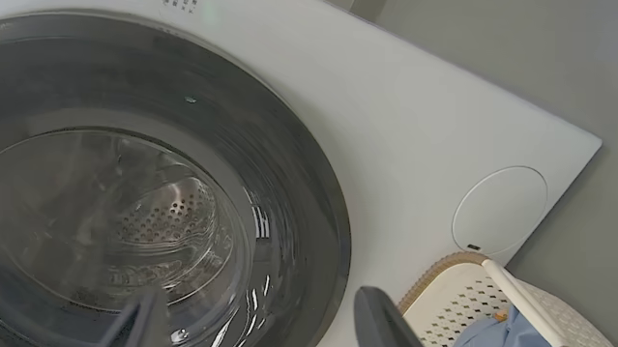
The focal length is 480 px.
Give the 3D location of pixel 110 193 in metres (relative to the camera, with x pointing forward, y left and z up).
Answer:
(0.459, 0.197, -0.019)

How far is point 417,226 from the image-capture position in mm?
513

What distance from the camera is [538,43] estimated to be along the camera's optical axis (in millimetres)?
684

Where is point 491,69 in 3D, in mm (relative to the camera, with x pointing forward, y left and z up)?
(741, -256, 146)

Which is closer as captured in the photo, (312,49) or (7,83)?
(7,83)

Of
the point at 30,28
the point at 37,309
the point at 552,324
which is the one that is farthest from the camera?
the point at 37,309

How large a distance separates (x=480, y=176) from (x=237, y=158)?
9.86 inches

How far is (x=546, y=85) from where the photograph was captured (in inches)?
25.42

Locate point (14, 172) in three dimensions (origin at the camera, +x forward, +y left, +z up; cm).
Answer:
(40.2, 26.3, 0.2)

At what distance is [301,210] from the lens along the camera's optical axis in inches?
16.57

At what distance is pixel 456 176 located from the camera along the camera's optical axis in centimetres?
49.5

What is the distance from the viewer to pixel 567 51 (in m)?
0.636

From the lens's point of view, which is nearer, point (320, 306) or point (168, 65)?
point (168, 65)

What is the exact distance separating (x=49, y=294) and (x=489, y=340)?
18.19 inches

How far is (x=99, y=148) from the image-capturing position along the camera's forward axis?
0.425 meters

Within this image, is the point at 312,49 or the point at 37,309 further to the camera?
the point at 37,309

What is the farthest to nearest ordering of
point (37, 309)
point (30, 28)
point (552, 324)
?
1. point (37, 309)
2. point (552, 324)
3. point (30, 28)

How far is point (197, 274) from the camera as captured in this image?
523 millimetres

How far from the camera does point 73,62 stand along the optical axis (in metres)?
0.317

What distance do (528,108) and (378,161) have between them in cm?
14.5

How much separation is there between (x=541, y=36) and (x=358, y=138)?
37.4 cm

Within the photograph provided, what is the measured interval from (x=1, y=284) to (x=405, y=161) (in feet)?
1.403

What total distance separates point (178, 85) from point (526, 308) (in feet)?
1.023
